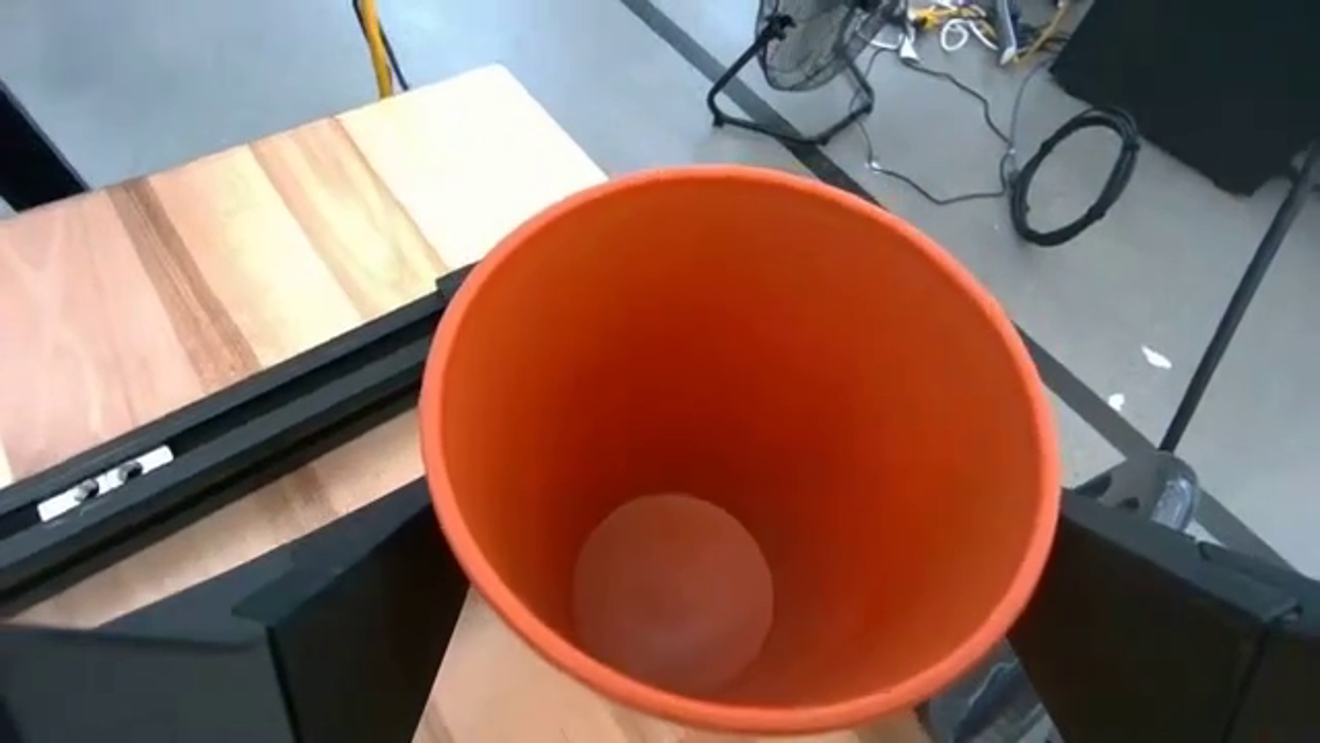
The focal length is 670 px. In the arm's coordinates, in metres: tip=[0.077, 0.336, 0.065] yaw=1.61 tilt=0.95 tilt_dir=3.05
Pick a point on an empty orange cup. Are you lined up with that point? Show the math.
Empty orange cup: at (722, 514)
Going straight down, the gripper lands at: (669, 589)
Offset right in the image ~ 0.013 m
Offset up in the image ~ 0.018 m
Image right, in the arm's axes = (cos(yaw), sin(yaw)) = (cos(1.61), sin(1.61)) = (-0.039, 0.999)
Image up, in the arm's axes = (-sin(yaw), cos(yaw)) = (-0.999, -0.039)
Move = offset right * image right + offset up * image up = 0.013 * (-0.039, 0.999) + 0.018 * (-0.999, -0.039) = (-0.018, 0.012) m
Target = tip + move = (0.077, 0.336) + (-0.018, 0.012) = (0.059, 0.348) m
Distance to move = sqrt((-0.018)**2 + 0.012**2) = 0.022 m
Lined up (within 0.02 m)? 0.022 >= 0.02, so no
